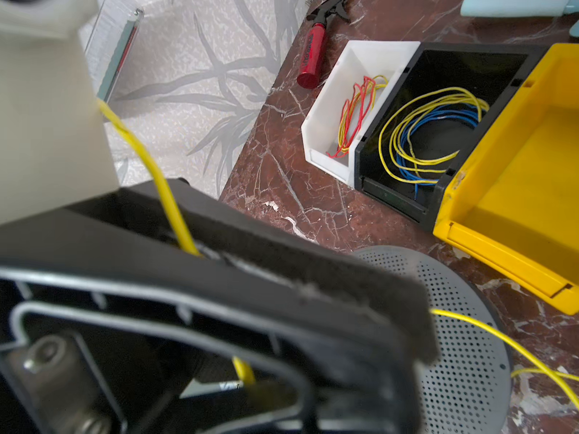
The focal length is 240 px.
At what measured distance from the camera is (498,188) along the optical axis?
303mm

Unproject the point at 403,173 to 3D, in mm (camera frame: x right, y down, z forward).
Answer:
(159, -58, 367)

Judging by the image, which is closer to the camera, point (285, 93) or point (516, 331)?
point (516, 331)

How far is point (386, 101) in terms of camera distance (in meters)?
0.33

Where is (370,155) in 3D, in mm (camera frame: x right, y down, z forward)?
(109, -80, 352)

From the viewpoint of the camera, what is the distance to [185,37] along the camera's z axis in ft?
1.79

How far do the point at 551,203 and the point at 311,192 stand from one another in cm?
30.5

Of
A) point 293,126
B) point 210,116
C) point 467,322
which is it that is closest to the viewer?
point 467,322

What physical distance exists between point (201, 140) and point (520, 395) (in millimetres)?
721

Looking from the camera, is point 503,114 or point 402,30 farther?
point 402,30

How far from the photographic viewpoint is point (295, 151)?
1.767ft

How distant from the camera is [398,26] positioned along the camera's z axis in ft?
1.46

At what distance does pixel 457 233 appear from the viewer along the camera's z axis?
0.28m

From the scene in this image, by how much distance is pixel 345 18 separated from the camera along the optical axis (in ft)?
1.70

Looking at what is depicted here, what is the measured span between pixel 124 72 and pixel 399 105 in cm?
55.6

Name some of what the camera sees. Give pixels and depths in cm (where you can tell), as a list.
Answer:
- white bin (321, 120): 43.4 cm
- blue-and-yellow coil (404, 150)
- red-and-orange coil (354, 109)
- black bin (396, 197): 33.3 cm

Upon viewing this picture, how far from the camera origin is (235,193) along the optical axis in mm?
651

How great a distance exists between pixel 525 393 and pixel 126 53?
68.9cm
